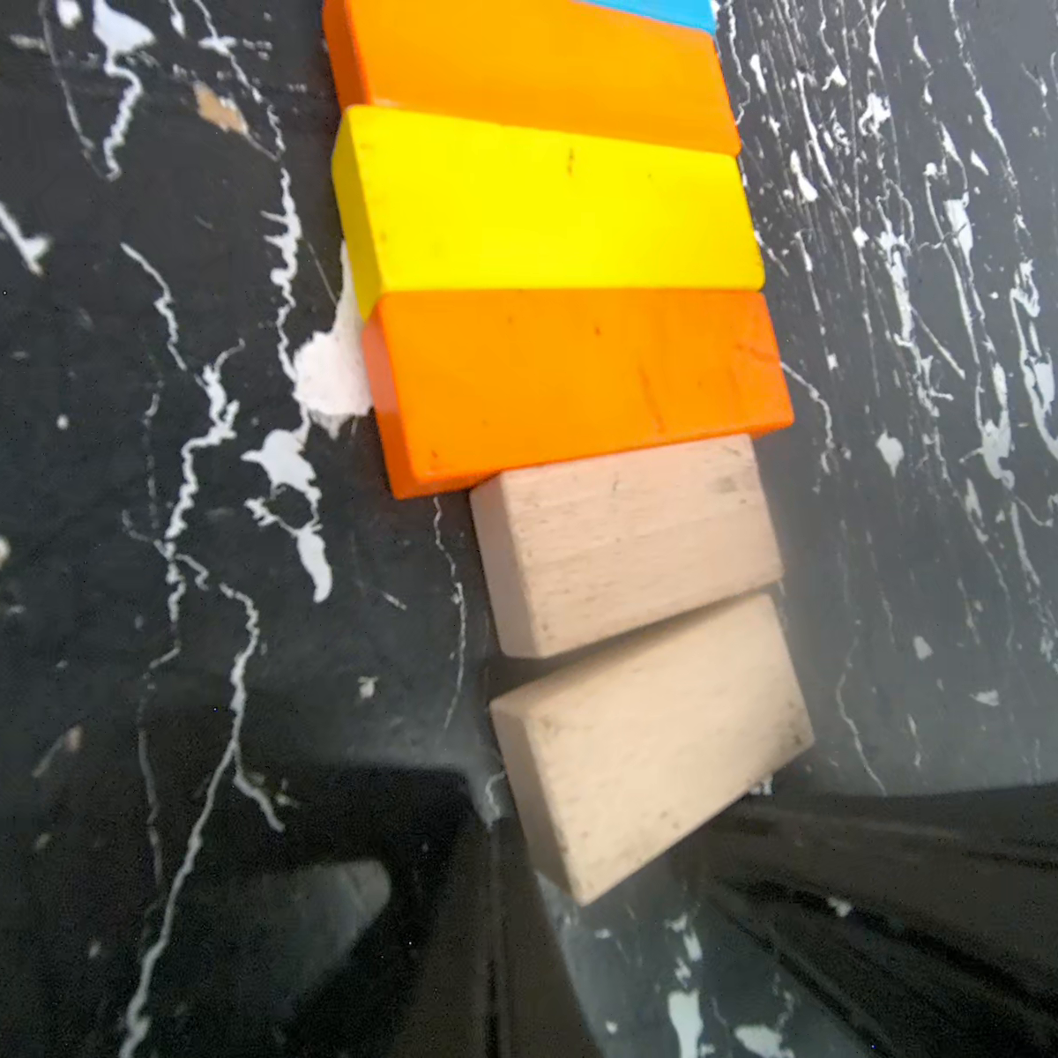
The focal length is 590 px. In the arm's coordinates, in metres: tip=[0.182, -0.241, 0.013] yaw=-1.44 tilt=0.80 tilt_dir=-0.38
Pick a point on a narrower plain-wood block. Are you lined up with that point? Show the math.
Narrower plain-wood block: at (643, 736)
Spot straight below the gripper: (479, 842)
Error right in the image ~ 0.020 m
Error up in the image ~ 0.016 m
Image right, in the arm's axes = (cos(yaw), sin(yaw)) = (cos(-1.44), sin(-1.44)) = (0.130, -0.991)
Image up, in the arm's axes = (-sin(yaw), cos(yaw)) = (0.991, 0.130)
Move = error right * image right + error up * image up = 0.020 * (0.130, -0.991) + 0.016 * (0.991, 0.130) = (0.018, -0.018) m
Target = tip + move = (0.182, -0.241) + (0.018, -0.018) = (0.200, -0.259) m
Distance to move = sqrt(0.018**2 + (-0.018)**2) = 0.025 m
Lined up (within 0.02 m)? 0.025 >= 0.02, so no
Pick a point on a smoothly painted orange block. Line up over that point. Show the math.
Smoothly painted orange block: at (513, 380)
Spot straight below the gripper: (479, 842)
Error right in the image ~ -0.003 m
Error up in the image ~ 0.070 m
Image right, in the arm's axes = (cos(yaw), sin(yaw)) = (cos(-1.44), sin(-1.44)) = (0.130, -0.991)
Image up, in the arm's axes = (-sin(yaw), cos(yaw)) = (0.991, 0.130)
Move = error right * image right + error up * image up = -0.003 * (0.130, -0.991) + 0.070 * (0.991, 0.130) = (0.069, 0.012) m
Target = tip + move = (0.182, -0.241) + (0.069, 0.012) = (0.251, -0.229) m
Distance to move = sqrt(0.069**2 + 0.012**2) = 0.070 m
Lined up already (within 0.02 m)? 0.070 >= 0.02, so no
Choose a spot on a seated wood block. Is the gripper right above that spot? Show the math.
Seated wood block: at (472, 204)
Spot straight below the gripper: (479, 842)
Error right in the image ~ -0.011 m
Error up in the image ~ 0.097 m
Image right, in the arm's axes = (cos(yaw), sin(yaw)) = (cos(-1.44), sin(-1.44)) = (0.130, -0.991)
Image up, in the arm's axes = (-sin(yaw), cos(yaw)) = (0.991, 0.130)
Move = error right * image right + error up * image up = -0.011 * (0.130, -0.991) + 0.097 * (0.991, 0.130) = (0.095, 0.024) m
Target = tip + move = (0.182, -0.241) + (0.095, 0.024) = (0.277, -0.217) m
Distance to move = sqrt(0.095**2 + 0.024**2) = 0.098 m
Lined up (within 0.02 m)? 0.098 >= 0.02, so no
